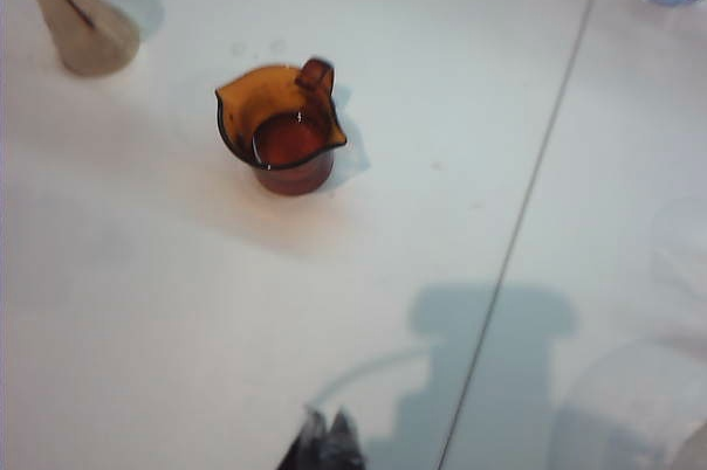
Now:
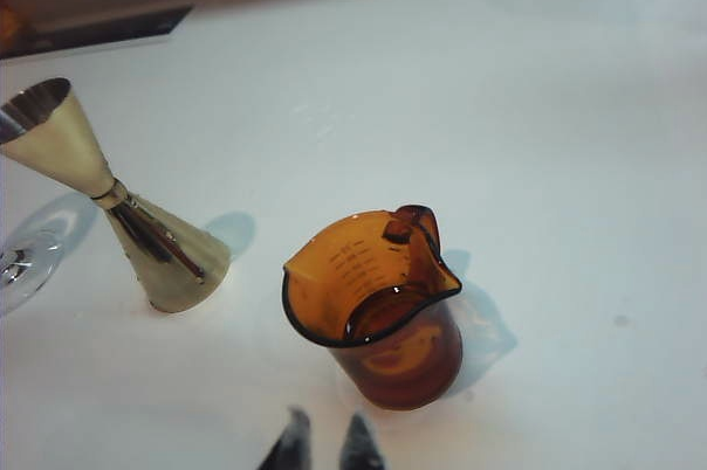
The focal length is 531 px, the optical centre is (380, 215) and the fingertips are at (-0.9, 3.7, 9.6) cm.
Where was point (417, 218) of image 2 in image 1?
[321, 77]
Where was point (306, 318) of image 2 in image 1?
[232, 135]
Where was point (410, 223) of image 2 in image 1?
[317, 81]
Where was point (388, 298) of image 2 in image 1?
[287, 122]
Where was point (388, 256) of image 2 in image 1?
[294, 95]
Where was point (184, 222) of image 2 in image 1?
[102, 2]
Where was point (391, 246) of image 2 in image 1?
[298, 89]
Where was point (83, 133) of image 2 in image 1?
out of view
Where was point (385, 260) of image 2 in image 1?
[291, 96]
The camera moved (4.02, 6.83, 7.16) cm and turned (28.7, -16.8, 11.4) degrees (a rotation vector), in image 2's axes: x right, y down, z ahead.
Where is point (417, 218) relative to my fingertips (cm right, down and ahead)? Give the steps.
In image 1: (321, 77)
Lens distortion: small
Corrected for the turn = (321, 77) rotated by (-28.7, 16.8, -11.4) degrees = (481, 347)
Shift in y = 347 - 218 = 129 px
Pixels from centre = 347 - 215 = 132 px
Depth = (focal length * move down - pixels from centre * move ahead) / shift = (531 * 6.83 - 132 * 7.16) / 129 = (3626.73 - 945.12) / 129 = 2681.61 / 129 = 20.8 cm
Right of the camera = (x - centre x) * depth / focal length = (417 - 380) * 20.8 / 531 = 1.4 cm
Down from the camera = (y - centre y) * depth / focal length = (218 - 215) * 20.8 / 531 = 0.1 cm
From the fingertips = (right, down, depth) - fingertips = (1.4, 0.1, 20.8) - (-0.9, 3.7, 9.6) = (2.3, -3.6, 11.2) cm
If I closed now, would that point be between the fingertips? no
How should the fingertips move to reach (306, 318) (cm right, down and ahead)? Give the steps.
In image 1: (232, 135)
Lens distortion: small
Corrected for the turn = (232, 135) rotated by (-28.7, 16.8, -11.4) degrees = (404, 424)
Shift in y = 424 - 318 = 106 px
Pixels from centre = 424 - 215 = 209 px
Depth = (focal length * move down - pixels from centre * move ahead) / shift = (531 * 6.83 - 209 * 7.16) / 106 = (3626.73 - 1496.44) / 106 = 2130.29 / 106 = 20.1 cm
Right of the camera = (x - centre x) * depth / focal length = (306 - 380) * 20.1 / 531 = -2.8 cm
Down from the camera = (y - centre y) * depth / focal length = (318 - 215) * 20.1 / 531 = 3.9 cm
From the fingertips = (right, down, depth) - fingertips = (-2.8, 3.9, 20.1) - (-0.9, 3.7, 9.6) = (-1.9, 0.2, 10.5) cm
If I closed now, would that point be between the fingertips? no
